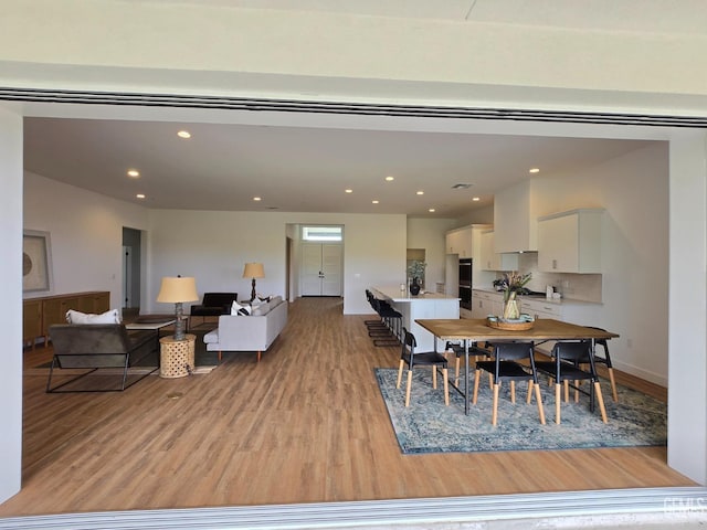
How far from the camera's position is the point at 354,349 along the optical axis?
544 centimetres

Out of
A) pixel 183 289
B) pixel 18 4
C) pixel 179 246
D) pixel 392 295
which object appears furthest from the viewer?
pixel 179 246

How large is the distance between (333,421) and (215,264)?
7.37 meters

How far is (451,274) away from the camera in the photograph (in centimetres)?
957

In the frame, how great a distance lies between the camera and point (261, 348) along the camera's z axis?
4645mm

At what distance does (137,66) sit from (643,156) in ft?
17.3

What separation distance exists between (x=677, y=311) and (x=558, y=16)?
2022 millimetres

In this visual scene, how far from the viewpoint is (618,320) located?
4.39 metres

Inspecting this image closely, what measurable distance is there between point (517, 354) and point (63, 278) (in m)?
7.60

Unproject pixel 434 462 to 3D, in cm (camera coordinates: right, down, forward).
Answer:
(57, 139, 230)

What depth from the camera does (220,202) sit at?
25.8 ft

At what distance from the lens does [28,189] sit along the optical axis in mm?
5359

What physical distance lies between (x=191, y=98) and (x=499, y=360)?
3026 mm

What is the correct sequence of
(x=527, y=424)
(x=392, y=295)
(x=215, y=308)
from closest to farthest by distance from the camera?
1. (x=527, y=424)
2. (x=392, y=295)
3. (x=215, y=308)

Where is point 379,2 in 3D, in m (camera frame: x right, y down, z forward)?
(0.13, -1.28, 1.59)

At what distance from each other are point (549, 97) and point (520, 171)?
3.54m

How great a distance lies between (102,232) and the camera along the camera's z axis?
7129 millimetres

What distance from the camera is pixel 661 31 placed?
5.79 ft

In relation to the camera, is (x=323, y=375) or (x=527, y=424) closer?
(x=527, y=424)

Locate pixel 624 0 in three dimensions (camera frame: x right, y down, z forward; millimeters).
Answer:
(1307, -1275, 1576)

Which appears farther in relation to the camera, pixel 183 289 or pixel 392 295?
pixel 392 295

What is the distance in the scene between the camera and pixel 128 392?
140 inches

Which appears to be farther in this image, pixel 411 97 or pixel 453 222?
pixel 453 222
